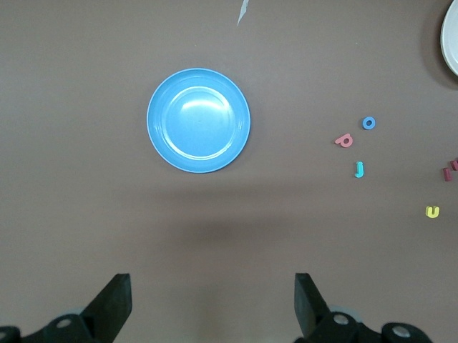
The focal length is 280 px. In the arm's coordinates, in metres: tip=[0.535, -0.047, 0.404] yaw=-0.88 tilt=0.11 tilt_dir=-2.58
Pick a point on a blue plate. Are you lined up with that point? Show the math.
Blue plate: at (200, 121)
Spot straight below the gripper: (229, 164)
Error right in the image ≈ -0.056 m
Error up in the image ≈ 0.089 m
Image right, in the arm's axes = (cos(yaw), sin(yaw)) = (cos(-0.88), sin(-0.88)) = (0.637, -0.771)
Image up, in the arm's axes = (-sin(yaw), cos(yaw)) = (0.771, 0.637)
Move = error right * image right + error up * image up = -0.056 * (0.637, -0.771) + 0.089 * (0.771, 0.637) = (0.033, 0.100) m
Target = tip + move = (0.535, -0.047) + (0.033, 0.100) = (0.568, 0.053) m
Length of the move = sqrt(0.033^2 + 0.100^2) = 0.105 m
Lined up (within 0.02 m)? 0.105 >= 0.02, so no
